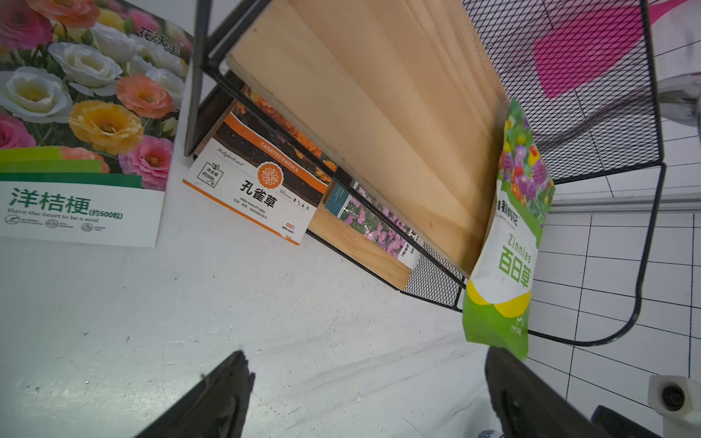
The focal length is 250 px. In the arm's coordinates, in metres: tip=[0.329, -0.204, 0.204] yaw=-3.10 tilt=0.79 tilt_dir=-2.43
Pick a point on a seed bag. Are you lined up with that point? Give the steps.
Seed bag: pixel (497, 297)
Going straight down, the gripper lands at: (239, 272)
Gap right in the image ≈ 0.128 m
Gap up in the image ≈ -0.003 m
Image right, in the arm's axes = (cos(yaw), sin(yaw)) = (cos(-3.10), sin(-3.10)) = (-0.999, -0.042)
Image up, in the arm's axes = (-sin(yaw), cos(yaw)) = (0.042, -0.999)
Move = gap right × image right + gap up × image up = 0.128 × (-0.999, -0.042) + (-0.003) × (0.042, -0.999) = (-0.128, -0.002) m
New position = tip + move = (0.329, -0.204) + (-0.128, -0.002) = (0.201, -0.206) m
Length of the move = √((-0.128)² + (-0.002)²) = 0.128 m
Lined up (within 0.02 m)? 0.128 ≥ 0.02, so no
